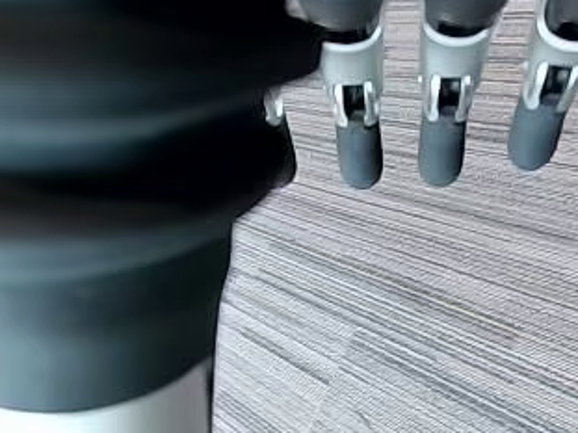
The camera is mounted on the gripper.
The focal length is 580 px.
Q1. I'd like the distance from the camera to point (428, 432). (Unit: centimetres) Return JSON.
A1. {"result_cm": 66.8}

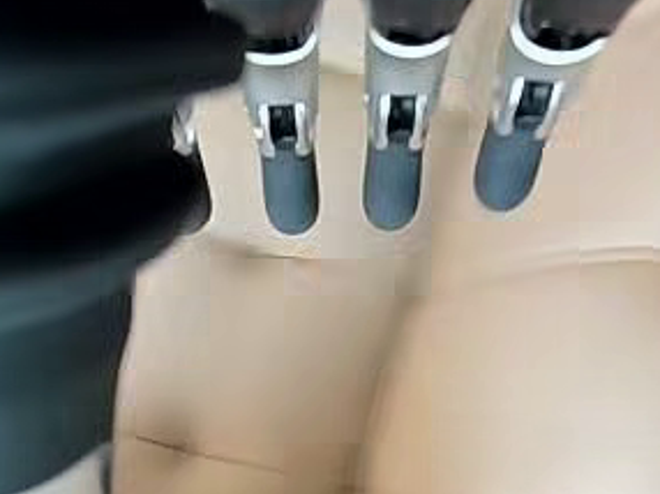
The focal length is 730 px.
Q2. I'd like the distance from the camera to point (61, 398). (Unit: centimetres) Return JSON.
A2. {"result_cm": 6.1}

